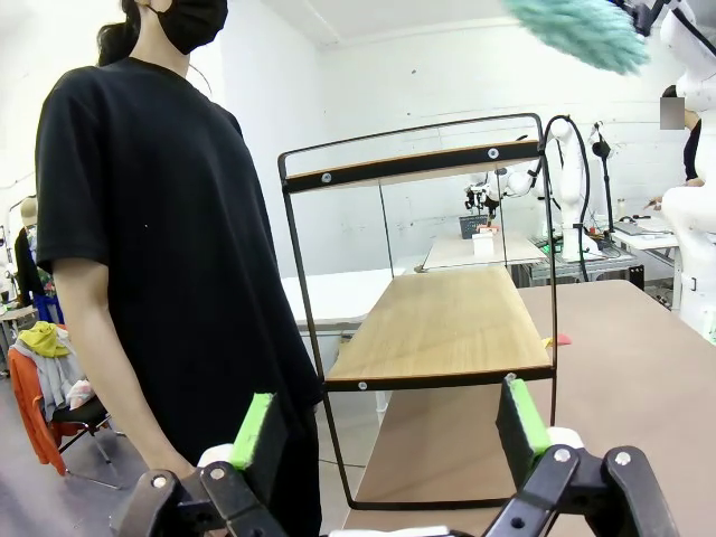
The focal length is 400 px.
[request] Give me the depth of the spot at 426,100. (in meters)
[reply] approx. 3.12 metres
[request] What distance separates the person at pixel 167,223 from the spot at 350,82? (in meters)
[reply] approx. 3.25 metres
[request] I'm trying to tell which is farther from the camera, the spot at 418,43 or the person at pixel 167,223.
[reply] the spot at 418,43
